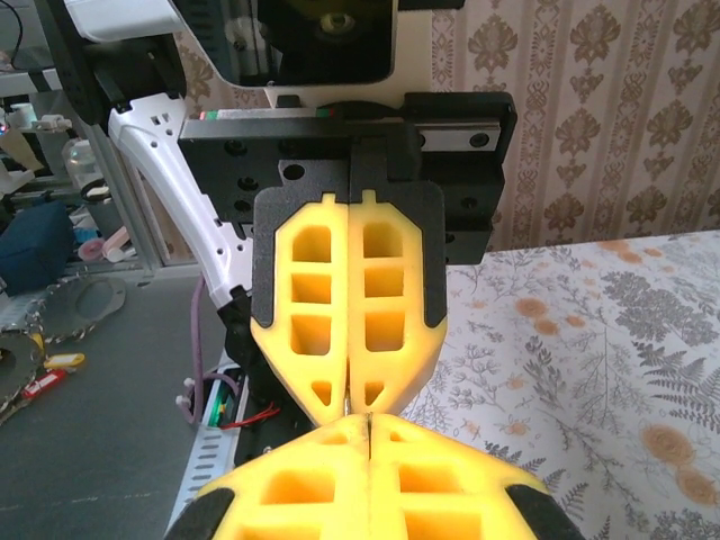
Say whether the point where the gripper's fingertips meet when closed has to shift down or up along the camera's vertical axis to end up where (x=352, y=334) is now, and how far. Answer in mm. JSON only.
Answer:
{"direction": "up", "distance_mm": 19}

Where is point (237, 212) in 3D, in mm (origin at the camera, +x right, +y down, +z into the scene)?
(-45, -21, 157)

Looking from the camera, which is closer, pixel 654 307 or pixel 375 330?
pixel 375 330

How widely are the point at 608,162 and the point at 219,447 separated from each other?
69.5cm

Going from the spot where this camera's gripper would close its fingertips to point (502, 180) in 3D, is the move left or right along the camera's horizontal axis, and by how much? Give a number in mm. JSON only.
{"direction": "right", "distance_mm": 46}

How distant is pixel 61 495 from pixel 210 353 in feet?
0.671

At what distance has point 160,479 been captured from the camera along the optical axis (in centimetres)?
41.6

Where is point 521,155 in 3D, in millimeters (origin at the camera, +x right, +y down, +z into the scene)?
(250, -180, 691)

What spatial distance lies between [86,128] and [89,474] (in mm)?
457

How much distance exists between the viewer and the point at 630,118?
66.5 cm

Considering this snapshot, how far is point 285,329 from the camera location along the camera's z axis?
4.40 inches

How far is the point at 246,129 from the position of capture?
129 millimetres

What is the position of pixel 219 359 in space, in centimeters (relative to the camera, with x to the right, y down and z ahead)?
(-18.0, 11.3, 55.0)

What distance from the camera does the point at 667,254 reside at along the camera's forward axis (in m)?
0.648

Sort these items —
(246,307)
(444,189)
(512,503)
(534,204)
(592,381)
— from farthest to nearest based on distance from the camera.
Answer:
1. (534,204)
2. (592,381)
3. (246,307)
4. (444,189)
5. (512,503)

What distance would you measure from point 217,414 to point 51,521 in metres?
0.164

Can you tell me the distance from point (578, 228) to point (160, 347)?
0.695m

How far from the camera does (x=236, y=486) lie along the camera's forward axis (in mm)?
64

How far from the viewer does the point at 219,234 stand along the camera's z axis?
1.303 feet

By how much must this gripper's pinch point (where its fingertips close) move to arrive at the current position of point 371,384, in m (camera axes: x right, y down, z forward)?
(0.001, -0.007, 0.016)

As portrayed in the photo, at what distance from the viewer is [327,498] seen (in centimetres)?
7.2

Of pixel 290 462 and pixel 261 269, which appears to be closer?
pixel 290 462

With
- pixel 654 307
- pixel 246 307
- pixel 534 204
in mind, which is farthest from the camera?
pixel 534 204

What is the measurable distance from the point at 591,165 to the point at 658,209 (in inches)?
6.42

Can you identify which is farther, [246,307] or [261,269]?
[246,307]

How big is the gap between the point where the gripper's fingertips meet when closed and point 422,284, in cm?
4.0

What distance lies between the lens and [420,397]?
1.542 feet
